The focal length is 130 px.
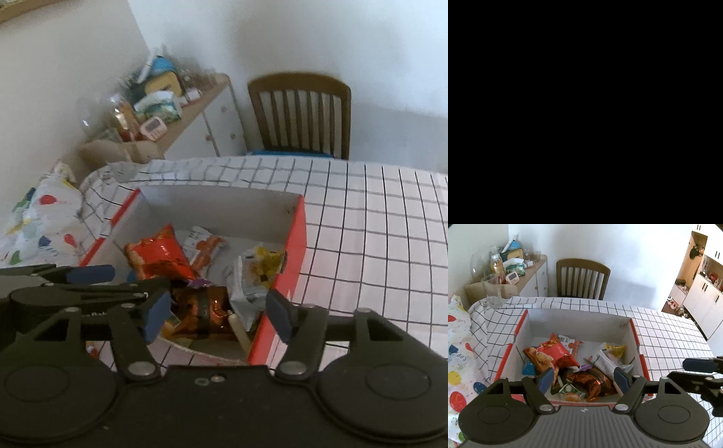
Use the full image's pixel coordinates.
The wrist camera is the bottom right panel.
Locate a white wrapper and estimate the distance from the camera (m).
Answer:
(602, 362), 0.288 m

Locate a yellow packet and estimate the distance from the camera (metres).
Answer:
(615, 350), 0.314 metres

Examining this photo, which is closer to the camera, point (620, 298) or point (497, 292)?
point (497, 292)

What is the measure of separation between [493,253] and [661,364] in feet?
3.003

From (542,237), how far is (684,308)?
2.662 metres

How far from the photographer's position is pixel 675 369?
341 mm

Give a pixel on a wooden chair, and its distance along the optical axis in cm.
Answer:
(582, 279), 100.2 cm

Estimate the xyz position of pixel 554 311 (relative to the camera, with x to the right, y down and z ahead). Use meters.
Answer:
(-0.072, -0.067, 0.304)

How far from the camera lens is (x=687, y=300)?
1.813 meters

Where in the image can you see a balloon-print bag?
(458, 353)

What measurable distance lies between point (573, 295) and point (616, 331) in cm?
87.2

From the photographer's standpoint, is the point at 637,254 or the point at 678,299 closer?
the point at 637,254

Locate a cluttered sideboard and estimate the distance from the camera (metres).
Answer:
[517,269], 0.551 metres

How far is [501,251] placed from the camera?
1.895ft

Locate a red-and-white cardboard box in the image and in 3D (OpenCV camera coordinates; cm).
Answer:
(578, 322), at (-1.4, -4.2, 32.8)

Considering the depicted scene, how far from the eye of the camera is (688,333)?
0.479 m

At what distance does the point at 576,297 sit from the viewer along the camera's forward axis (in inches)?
43.90

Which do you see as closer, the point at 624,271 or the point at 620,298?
the point at 624,271

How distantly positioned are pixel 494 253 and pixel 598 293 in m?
0.839

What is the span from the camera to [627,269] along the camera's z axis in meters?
0.947

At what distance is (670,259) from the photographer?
80.7cm

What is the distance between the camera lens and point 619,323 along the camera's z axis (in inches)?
12.72

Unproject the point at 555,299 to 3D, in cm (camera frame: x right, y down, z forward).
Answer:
(-11.8, -16.0, 50.0)
